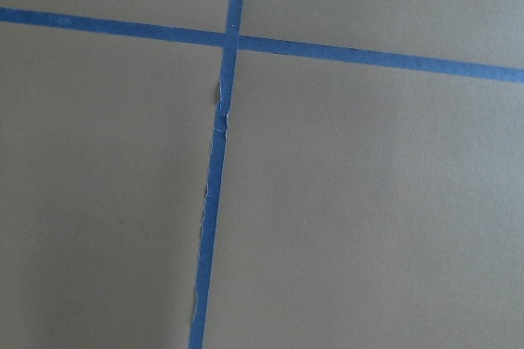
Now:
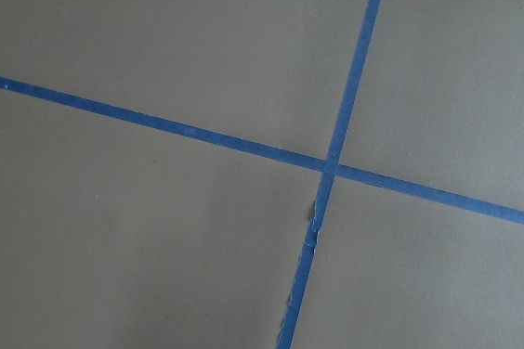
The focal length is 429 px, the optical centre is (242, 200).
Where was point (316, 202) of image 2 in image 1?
[220, 82]
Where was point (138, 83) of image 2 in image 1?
out of view
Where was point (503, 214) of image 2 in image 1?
[419, 66]
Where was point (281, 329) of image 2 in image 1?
[202, 223]
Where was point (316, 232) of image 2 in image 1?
[225, 115]
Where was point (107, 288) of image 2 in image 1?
[6, 212]
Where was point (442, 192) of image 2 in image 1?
[354, 51]
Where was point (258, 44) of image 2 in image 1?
out of view
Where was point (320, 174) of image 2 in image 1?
[220, 49]
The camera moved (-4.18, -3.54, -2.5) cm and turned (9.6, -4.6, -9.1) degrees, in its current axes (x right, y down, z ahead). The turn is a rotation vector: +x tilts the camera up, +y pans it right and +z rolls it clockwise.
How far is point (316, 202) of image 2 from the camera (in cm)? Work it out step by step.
Match in image 1: (220, 82)
Lens distortion: small
Corrected for the turn = (220, 82) rotated by (-9.6, 4.6, 9.1) degrees = (267, 157)
Parallax in x = 267 - 316 = -49 px
Pixels from centre = 267 - 242 = 25 px
Depth = (focal length * move right - pixels from centre * move ahead) / parallax = (429 * (-4.18) - 25 * (-2.5)) / (-49) = (-1793.22 - (-62.5)) / (-49) = -1730.72 / (-49) = 35.3 cm
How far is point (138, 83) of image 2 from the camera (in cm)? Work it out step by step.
Match in image 1: out of view, so can't triangulate
Estimated depth ≈ 38.4 cm
